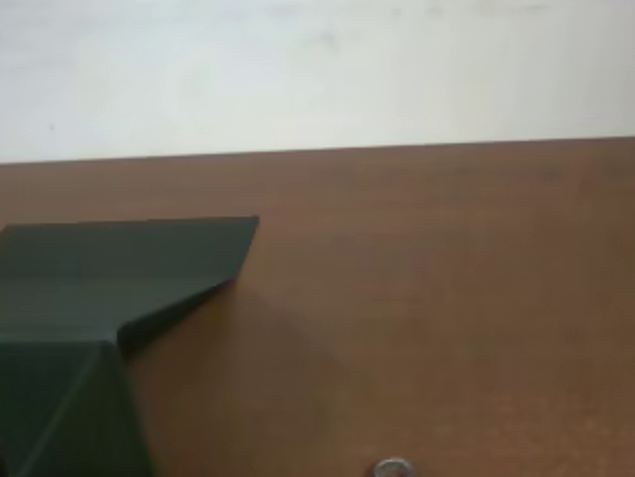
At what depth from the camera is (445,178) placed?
0.57 meters

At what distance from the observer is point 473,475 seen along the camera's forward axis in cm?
32.6

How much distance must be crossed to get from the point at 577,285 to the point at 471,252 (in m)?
0.07

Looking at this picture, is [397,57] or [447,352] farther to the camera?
[397,57]

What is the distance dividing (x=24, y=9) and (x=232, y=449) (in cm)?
45.3

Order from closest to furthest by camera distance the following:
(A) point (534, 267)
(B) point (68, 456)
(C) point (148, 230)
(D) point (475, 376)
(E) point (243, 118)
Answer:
(B) point (68, 456) < (D) point (475, 376) < (A) point (534, 267) < (C) point (148, 230) < (E) point (243, 118)

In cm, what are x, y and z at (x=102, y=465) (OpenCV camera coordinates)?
(-8.2, 8.7, 27.6)

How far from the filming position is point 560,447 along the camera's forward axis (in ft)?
1.09

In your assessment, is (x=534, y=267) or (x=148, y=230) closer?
(x=534, y=267)

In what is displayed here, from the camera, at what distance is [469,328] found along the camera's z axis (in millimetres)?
413

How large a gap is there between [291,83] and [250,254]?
7.53 inches

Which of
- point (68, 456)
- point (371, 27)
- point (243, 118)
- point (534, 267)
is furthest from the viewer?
point (243, 118)

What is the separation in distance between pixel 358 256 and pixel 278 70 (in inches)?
8.49

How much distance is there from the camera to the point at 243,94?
63.4cm

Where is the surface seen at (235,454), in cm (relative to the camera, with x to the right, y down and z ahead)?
(-4.0, 10.7, 35.4)

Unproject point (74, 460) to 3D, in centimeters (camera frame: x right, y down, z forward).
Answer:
(-8.5, 7.8, 25.2)

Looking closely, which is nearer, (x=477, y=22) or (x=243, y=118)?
(x=477, y=22)

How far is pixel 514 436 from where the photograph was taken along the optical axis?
34.1 cm

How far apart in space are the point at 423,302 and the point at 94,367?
0.23 metres

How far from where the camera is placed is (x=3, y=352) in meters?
0.31

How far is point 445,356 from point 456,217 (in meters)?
0.15

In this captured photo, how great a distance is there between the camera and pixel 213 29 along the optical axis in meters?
0.61

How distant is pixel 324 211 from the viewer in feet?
1.80
